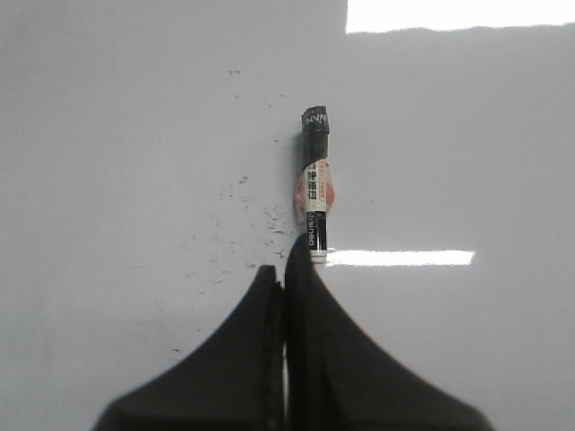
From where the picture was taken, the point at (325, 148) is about 32.7 cm away.
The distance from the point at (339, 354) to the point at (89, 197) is 31.7 cm.
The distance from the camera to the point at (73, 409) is 31.7 cm.
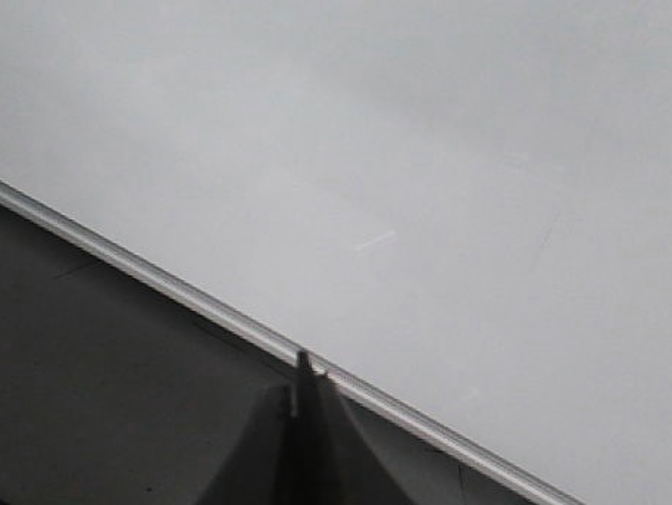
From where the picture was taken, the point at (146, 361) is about 118.1 cm away.
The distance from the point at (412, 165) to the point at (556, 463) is 20.4 cm.
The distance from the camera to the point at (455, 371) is 45.2 cm.
